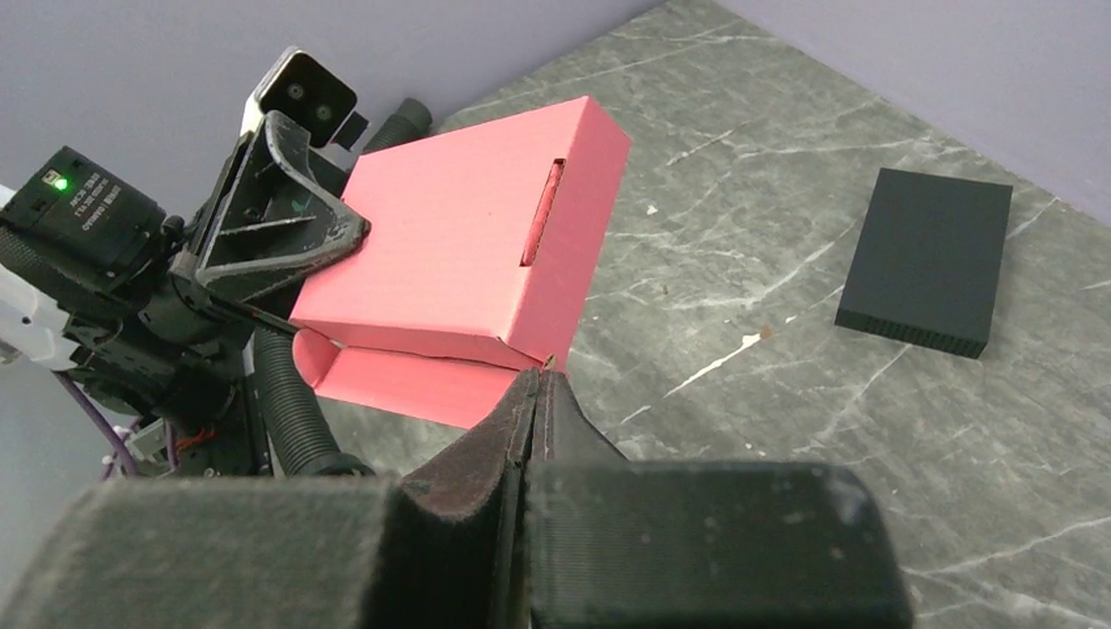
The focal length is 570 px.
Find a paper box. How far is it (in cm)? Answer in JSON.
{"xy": [446, 311], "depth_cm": 16.8}
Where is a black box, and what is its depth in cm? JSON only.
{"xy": [924, 274], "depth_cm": 43.7}
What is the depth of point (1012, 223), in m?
0.472
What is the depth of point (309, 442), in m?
0.466
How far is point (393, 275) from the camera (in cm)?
19.4
